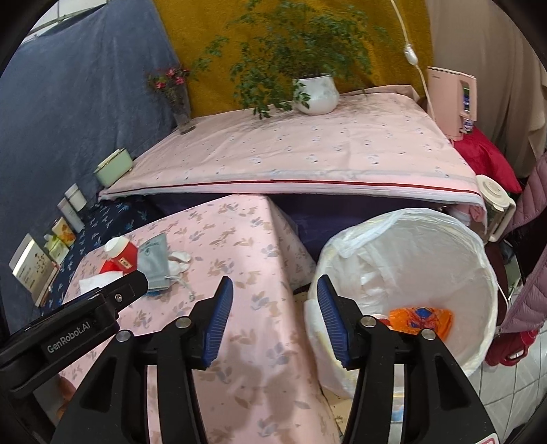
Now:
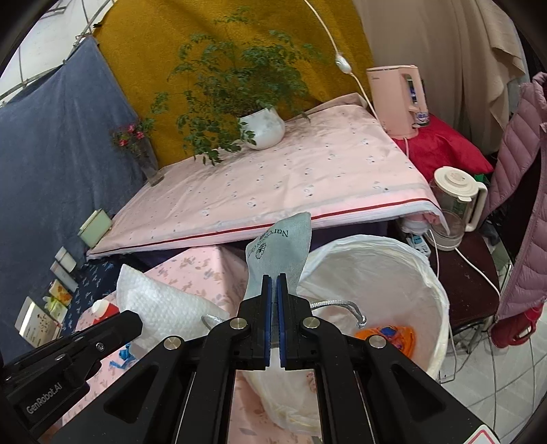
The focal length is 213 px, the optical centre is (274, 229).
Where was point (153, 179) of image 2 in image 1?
[184, 127]
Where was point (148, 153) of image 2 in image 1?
[183, 100]
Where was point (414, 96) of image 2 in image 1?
[467, 104]
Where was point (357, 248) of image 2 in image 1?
[423, 221]
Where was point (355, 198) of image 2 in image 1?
[420, 176]
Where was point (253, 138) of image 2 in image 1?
[307, 102]
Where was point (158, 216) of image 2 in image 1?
[191, 159]
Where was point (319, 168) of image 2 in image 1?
[379, 143]
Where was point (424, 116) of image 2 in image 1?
[469, 124]
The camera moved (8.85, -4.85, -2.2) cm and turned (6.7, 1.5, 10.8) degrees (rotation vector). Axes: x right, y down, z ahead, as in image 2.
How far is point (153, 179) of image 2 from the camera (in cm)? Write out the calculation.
Same point in image 1: (184, 127)
Lens distortion: too large to triangulate
Depth ≈ 105.5 cm
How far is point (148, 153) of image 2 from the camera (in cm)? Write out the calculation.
Same point in image 1: (183, 100)
Lens distortion: too large to triangulate
Depth ≈ 101.5 cm
